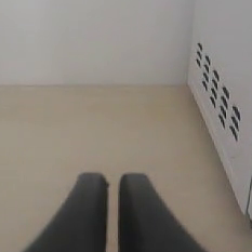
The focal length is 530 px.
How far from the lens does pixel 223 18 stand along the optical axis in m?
0.480

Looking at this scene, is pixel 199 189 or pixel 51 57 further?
pixel 51 57

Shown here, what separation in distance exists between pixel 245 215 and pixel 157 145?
13.5 cm

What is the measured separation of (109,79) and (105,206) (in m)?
0.588

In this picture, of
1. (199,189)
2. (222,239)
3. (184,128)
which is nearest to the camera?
(222,239)

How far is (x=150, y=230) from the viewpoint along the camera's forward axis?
8.8 cm

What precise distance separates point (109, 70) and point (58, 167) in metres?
0.196

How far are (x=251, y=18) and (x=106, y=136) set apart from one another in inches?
8.97

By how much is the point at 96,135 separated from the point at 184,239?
0.491 meters

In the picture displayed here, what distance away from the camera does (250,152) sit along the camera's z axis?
402 millimetres

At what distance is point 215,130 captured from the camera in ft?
1.641

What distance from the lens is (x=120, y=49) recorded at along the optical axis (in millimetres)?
661

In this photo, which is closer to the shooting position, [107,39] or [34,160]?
[34,160]

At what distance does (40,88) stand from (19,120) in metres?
0.091

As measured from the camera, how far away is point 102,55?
664mm

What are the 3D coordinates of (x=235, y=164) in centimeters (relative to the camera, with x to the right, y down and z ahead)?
(8.9, 3.2, 44.1)

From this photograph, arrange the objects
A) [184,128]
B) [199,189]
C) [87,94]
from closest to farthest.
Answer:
[199,189] → [184,128] → [87,94]

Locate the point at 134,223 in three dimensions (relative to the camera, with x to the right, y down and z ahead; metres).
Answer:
(0.001, 0.016, 0.091)

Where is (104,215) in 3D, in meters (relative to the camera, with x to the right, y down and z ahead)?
(-0.004, 0.016, 0.096)

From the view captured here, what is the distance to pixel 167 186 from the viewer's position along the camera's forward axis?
1.613 ft

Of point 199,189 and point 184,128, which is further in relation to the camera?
point 184,128

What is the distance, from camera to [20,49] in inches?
25.78

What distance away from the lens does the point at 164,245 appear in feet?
0.270
